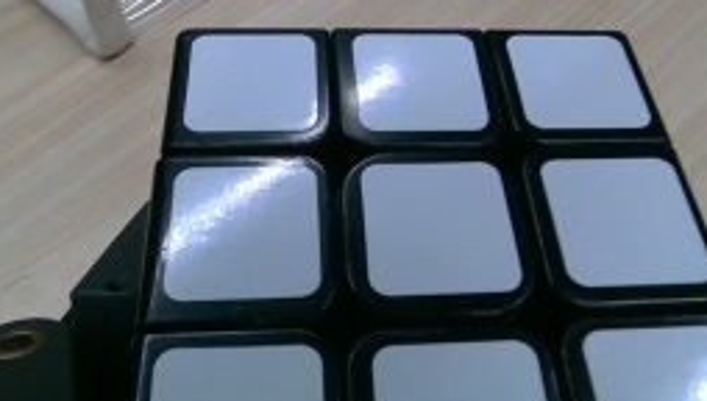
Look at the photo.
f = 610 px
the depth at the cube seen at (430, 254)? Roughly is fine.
7 cm
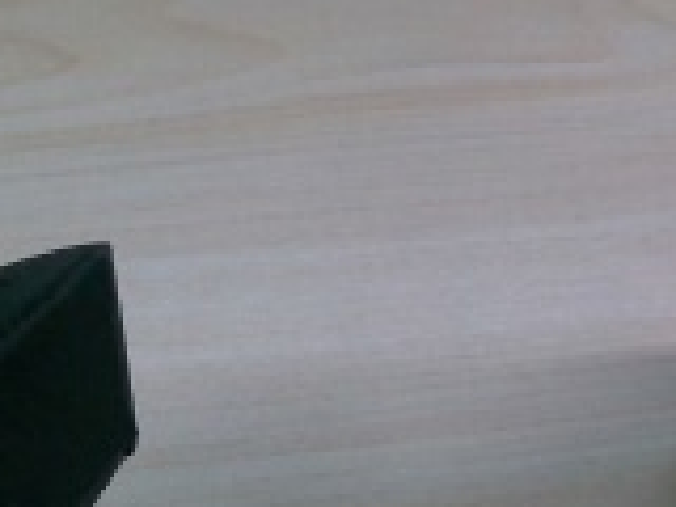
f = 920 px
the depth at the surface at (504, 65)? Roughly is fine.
20 cm
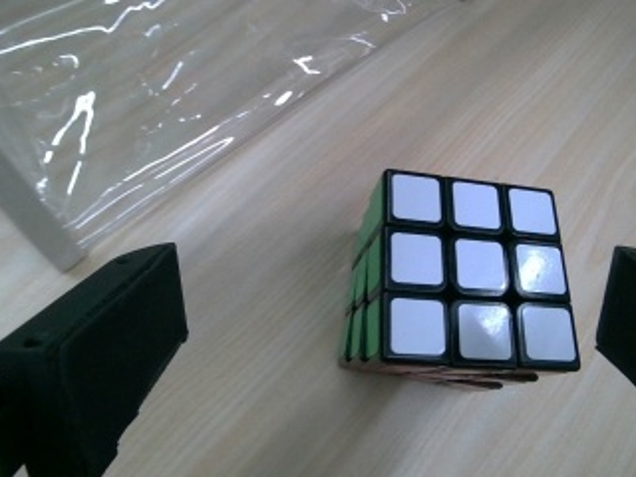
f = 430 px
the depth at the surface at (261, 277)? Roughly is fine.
17 cm
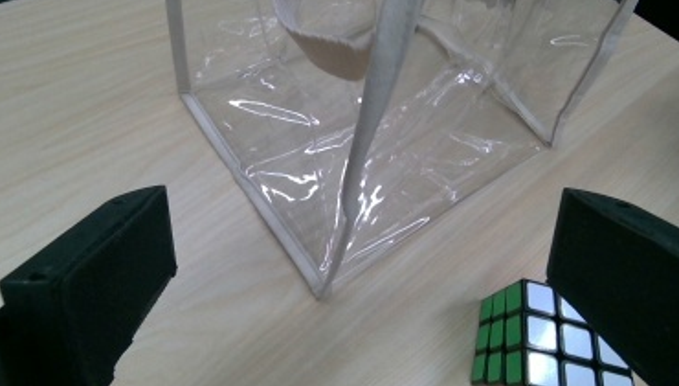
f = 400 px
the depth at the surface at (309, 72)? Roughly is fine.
35 cm
